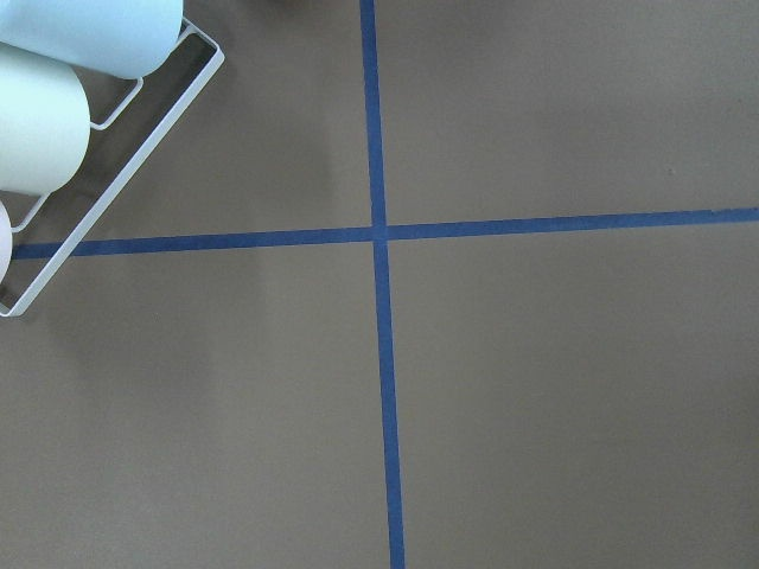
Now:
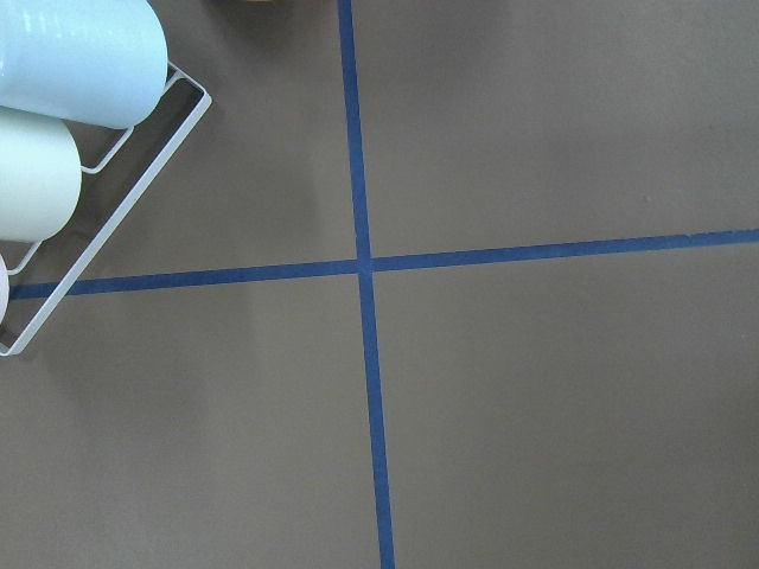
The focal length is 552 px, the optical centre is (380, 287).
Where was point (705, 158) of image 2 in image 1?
[732, 132]
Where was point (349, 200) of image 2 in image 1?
[365, 166]
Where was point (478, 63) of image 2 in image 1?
[502, 26]
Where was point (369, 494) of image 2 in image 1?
[378, 468]
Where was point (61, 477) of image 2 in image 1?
[62, 443]
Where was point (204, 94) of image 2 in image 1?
[217, 50]
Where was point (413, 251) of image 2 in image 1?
[429, 220]
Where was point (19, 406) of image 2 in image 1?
[20, 369]
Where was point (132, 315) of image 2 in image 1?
[138, 279]
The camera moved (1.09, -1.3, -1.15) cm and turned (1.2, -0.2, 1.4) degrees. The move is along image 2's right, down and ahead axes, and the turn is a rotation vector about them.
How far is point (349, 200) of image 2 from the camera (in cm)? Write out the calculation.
In image 1: (365, 166)
Lens distortion: small
With the camera's turn undone = (365, 166) rotated by (-1.2, 0.2, -1.4) degrees = (364, 178)
Parallax in y = 178 − 200 = -22 px
Pixels from centre = 178 − 287 = -109 px
Depth = (focal length × move down − pixels from centre × move ahead) ÷ parallax = (552 × (-1.3) − (-109) × (-1.15)) ÷ (-22) = (-717.6 − 125.35) ÷ (-22) = -842.95 ÷ (-22) = 38.3 cm
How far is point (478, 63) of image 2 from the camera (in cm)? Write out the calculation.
In image 1: (502, 26)
Lens distortion: small
With the camera's turn undone = (502, 26) rotated by (-1.2, 0.2, -1.4) degrees = (497, 37)
Parallax in y = 37 − 63 = -26 px
Pixels from centre = 37 − 287 = -250 px
Depth = (focal length × move down − pixels from centre × move ahead) ÷ parallax = (552 × (-1.3) − (-250) × (-1.15)) ÷ (-26) = (-717.6 − 287.5) ÷ (-26) = -1005.1 ÷ (-26) = 38.7 cm
